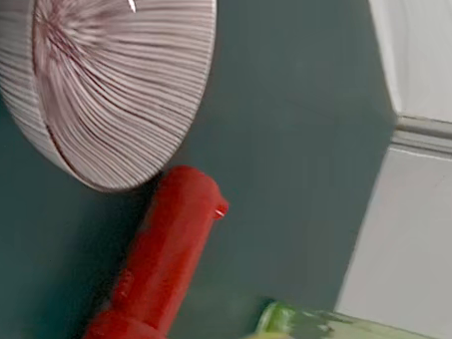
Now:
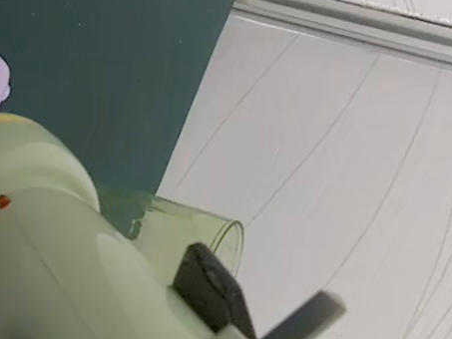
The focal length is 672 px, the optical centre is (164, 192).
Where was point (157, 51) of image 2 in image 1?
[339, 188]
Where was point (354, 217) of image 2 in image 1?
out of view
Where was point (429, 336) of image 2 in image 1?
out of view
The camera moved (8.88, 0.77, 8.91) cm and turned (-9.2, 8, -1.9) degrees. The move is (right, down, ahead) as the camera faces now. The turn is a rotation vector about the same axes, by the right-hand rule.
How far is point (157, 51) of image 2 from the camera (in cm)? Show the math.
Same point in image 1: (339, 188)
Lens distortion: small, but non-square pixels can throw off triangulation
Estimated depth ≈ 59.0 cm
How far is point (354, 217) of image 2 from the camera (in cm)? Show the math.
Same point in image 1: out of view, so can't triangulate
Estimated depth ≈ 68.3 cm
